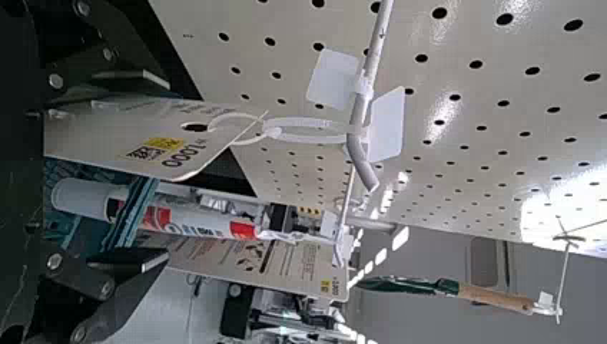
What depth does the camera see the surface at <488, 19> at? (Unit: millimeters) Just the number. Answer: 143
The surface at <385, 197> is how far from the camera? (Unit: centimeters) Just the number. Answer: 37.7
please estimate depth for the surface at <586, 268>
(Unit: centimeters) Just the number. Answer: 163.3
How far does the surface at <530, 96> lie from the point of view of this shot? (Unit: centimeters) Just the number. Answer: 18.3
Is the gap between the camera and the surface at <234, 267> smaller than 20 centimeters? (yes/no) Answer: No.
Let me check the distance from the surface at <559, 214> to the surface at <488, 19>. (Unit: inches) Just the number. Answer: 11.3
